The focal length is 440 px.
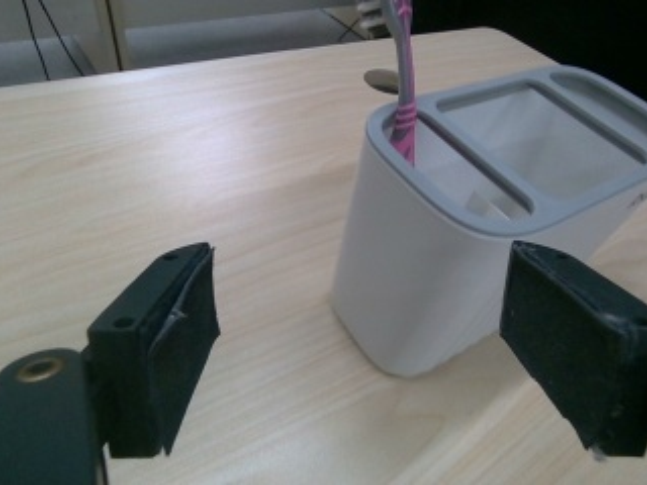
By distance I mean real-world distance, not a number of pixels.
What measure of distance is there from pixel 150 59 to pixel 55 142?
150.0 centimetres

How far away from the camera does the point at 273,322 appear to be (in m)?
0.230

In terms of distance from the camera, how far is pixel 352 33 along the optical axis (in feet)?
6.649

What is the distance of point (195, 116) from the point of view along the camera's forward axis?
1.123ft

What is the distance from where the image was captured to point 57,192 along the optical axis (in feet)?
0.875

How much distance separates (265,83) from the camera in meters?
0.391

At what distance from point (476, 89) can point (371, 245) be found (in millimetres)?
86

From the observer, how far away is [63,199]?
0.264 metres

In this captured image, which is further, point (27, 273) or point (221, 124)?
point (221, 124)

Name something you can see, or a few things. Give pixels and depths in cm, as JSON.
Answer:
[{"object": "holder", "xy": [455, 253], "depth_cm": 14.5}, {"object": "toothbrush", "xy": [405, 85], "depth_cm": 16.8}]

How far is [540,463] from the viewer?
0.669ft

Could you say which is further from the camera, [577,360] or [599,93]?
[599,93]

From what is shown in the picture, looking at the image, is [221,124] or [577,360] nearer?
[577,360]

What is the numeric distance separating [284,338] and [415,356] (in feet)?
0.218

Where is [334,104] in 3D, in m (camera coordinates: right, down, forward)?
(0.010, -0.122, 0.386)

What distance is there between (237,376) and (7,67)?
1.676 m

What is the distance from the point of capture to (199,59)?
165.6cm

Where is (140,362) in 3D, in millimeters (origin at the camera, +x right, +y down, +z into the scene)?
(-28, 18, 66)
